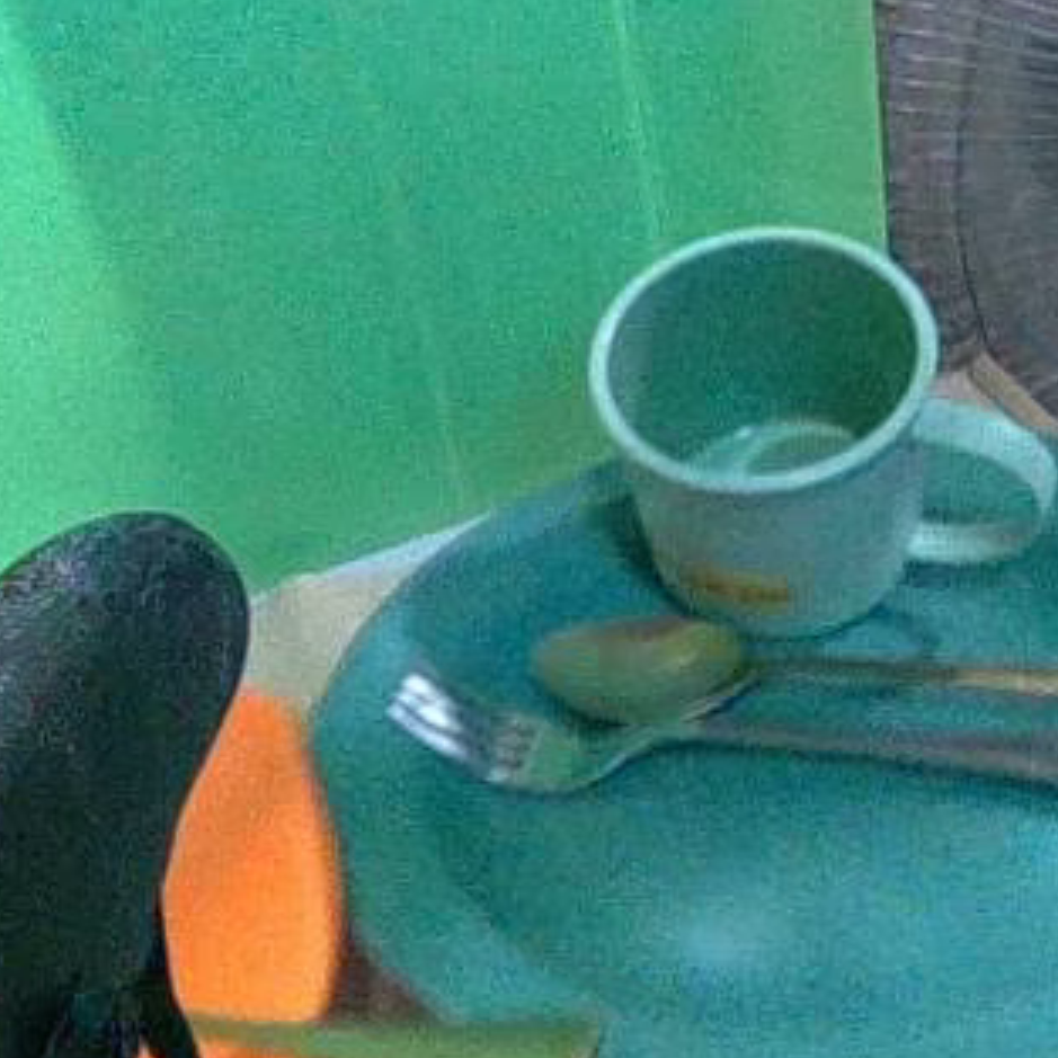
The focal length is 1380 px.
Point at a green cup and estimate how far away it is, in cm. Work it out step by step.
Pixel: (765, 363)
Edge pixels: (738, 232), (887, 594)
Span in the image = sqrt((887 - 738)^2 + (594 - 232)^2) = 391 px
Physical span ≈ 9.9 cm
Depth = focal length * physical span / span in the image = 1380 * 9.9 / 391 = 34.9 cm
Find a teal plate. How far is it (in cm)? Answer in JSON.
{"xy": [796, 938], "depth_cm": 27.7}
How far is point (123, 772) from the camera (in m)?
0.079
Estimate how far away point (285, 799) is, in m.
0.284
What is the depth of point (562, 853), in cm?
30.6
